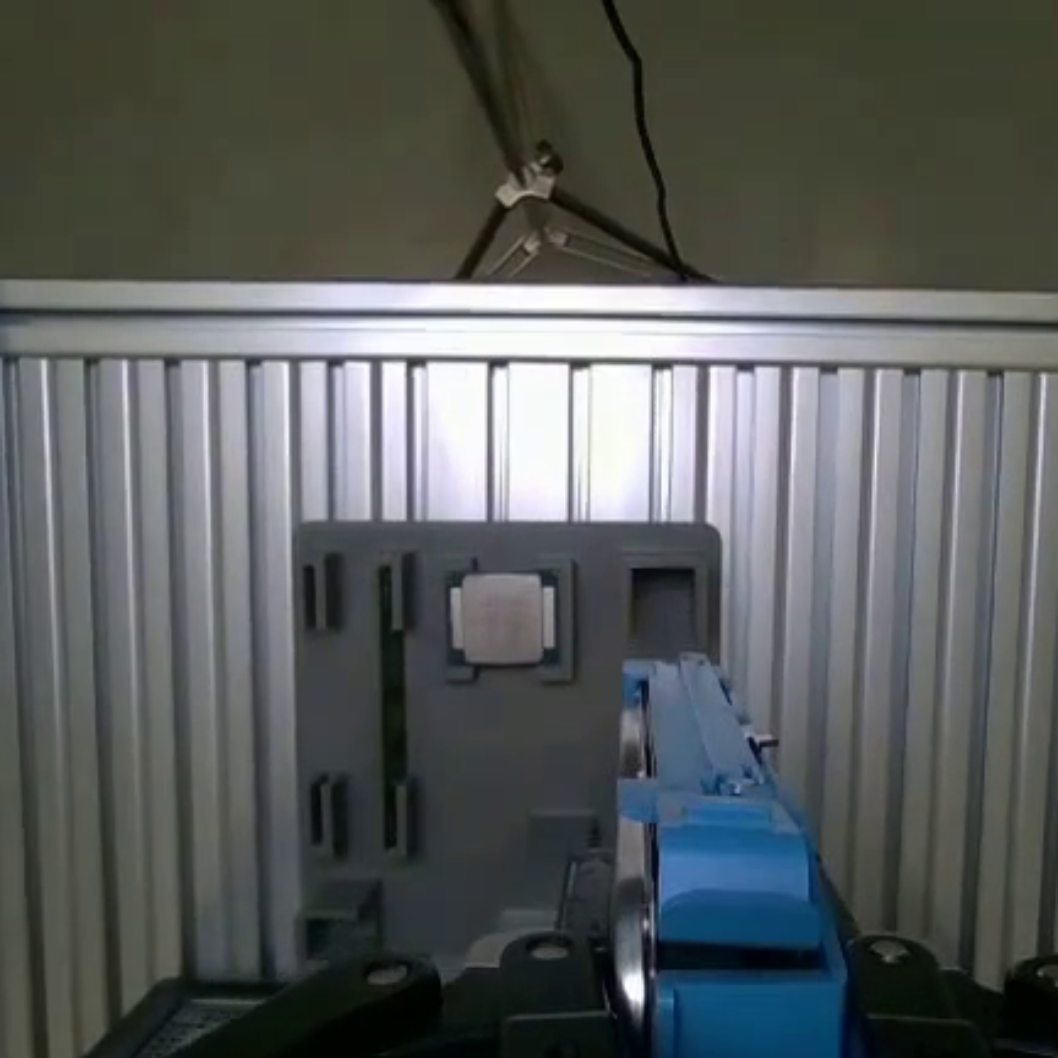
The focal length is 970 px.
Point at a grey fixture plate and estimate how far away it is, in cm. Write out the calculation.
Pixel: (366, 735)
Edges: (505, 918), (508, 521)
Size in pixels = sqrt((508 - 505)**2 + (918 - 521)**2) = 397 px
True size ~ 19.6 cm
Depth = focal length * true size / size in pixels = 970 * 19.6 / 397 = 47.9 cm
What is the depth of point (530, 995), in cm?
10.5
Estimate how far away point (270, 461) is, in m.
0.47
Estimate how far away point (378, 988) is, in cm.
10.5
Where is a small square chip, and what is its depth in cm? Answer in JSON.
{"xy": [505, 618], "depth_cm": 45.0}
